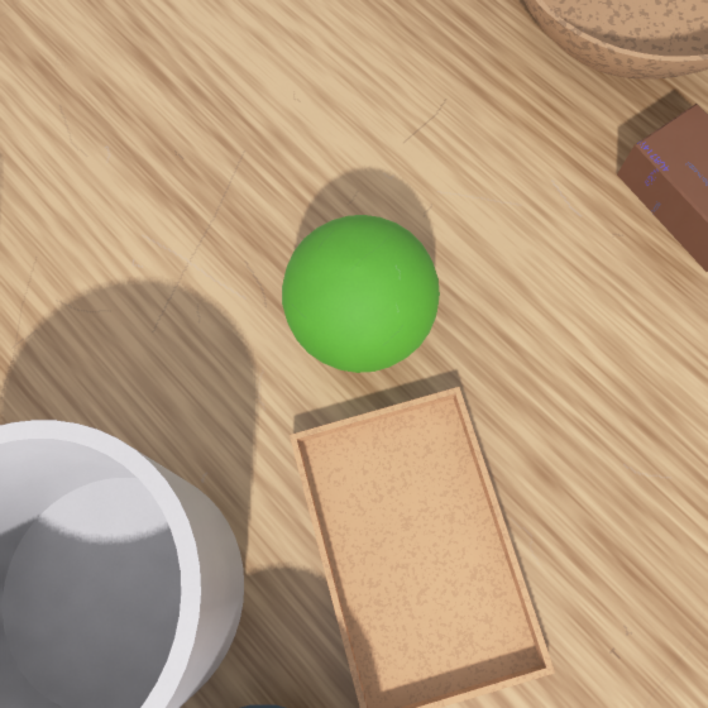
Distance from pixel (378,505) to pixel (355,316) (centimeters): 7.1 centimeters
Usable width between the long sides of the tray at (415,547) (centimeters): 5.8 centimeters
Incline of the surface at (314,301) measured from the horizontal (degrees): 39 deg
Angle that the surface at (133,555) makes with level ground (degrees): 0 deg
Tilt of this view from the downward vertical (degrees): 17 deg
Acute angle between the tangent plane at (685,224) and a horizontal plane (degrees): 90 deg
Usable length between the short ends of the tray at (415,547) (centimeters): 9.3 centimeters
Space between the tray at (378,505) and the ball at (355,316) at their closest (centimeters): 1.4 centimeters
